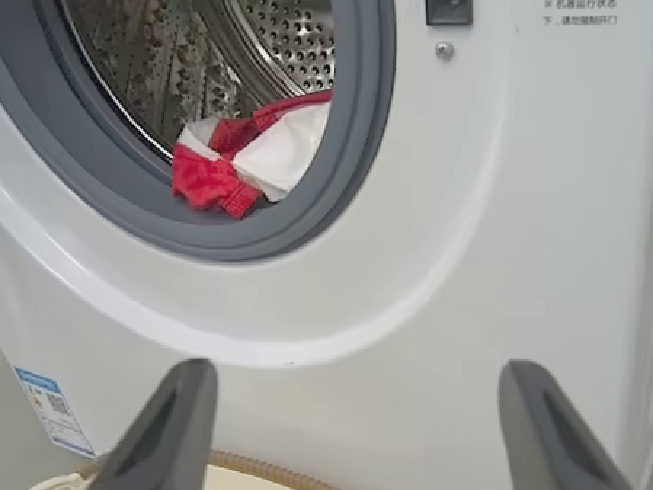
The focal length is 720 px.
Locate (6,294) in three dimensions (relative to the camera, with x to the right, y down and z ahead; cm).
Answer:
(-28.4, 4.5, 62.7)

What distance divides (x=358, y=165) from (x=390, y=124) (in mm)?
32

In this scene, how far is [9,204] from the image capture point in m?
0.565

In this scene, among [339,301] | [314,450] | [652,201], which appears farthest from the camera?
[314,450]

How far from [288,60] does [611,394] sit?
0.427 metres

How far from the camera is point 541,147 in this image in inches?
12.28

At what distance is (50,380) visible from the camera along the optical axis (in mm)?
682

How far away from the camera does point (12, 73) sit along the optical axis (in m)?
0.498

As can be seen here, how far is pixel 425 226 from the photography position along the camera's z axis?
1.259 feet

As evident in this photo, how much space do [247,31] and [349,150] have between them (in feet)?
1.065

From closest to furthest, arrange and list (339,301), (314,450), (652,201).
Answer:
(652,201), (339,301), (314,450)

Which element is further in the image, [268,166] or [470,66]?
[268,166]

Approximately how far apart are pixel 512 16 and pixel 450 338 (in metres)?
0.177

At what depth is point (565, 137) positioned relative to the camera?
30.5 centimetres

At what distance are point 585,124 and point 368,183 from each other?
0.131m

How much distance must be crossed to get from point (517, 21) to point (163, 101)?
368 millimetres

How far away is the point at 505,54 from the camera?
0.311m

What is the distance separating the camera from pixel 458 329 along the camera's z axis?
0.388 metres

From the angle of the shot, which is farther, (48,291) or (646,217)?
(48,291)

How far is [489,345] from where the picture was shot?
0.383 m

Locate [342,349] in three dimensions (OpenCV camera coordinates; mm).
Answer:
(10, 67, 449)

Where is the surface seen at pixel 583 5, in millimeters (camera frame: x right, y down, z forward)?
(99, -93, 275)

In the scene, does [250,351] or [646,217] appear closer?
[646,217]
